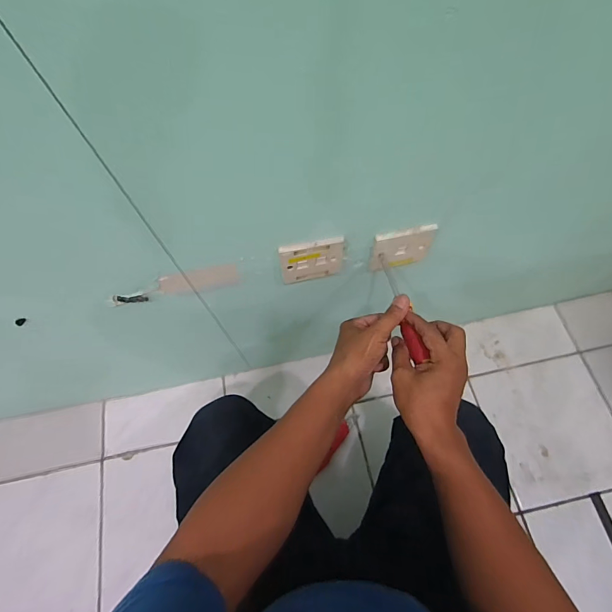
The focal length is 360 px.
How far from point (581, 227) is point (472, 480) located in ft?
2.791

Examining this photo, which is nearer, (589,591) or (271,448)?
(271,448)

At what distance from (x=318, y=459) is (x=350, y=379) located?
9.4 centimetres

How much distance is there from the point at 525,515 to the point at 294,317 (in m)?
0.698

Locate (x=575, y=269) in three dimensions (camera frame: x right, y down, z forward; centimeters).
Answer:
(71.6, -9.9, 95.2)

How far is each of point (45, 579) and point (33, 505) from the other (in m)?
0.160

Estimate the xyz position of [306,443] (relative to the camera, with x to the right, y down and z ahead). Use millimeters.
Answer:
(0, 146, 388)

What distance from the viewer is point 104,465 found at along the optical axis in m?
0.863

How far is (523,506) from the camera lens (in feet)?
2.649

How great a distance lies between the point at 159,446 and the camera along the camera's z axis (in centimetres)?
88.5

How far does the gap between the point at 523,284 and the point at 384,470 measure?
742mm

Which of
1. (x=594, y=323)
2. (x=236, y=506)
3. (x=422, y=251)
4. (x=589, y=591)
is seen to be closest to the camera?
(x=236, y=506)

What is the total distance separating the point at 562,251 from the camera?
960mm

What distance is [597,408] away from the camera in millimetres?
885

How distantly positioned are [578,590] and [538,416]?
35.4cm

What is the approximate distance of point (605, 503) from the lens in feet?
2.661

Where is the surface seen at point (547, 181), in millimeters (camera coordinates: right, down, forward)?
(638, -330, 943)

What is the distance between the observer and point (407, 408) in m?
0.400

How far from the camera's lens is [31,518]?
0.860 metres

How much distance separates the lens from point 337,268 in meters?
0.521

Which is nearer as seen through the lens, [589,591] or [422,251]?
[422,251]

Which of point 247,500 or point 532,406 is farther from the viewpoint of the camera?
point 532,406

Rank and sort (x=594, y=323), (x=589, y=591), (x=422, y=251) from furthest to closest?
(x=594, y=323) > (x=589, y=591) > (x=422, y=251)
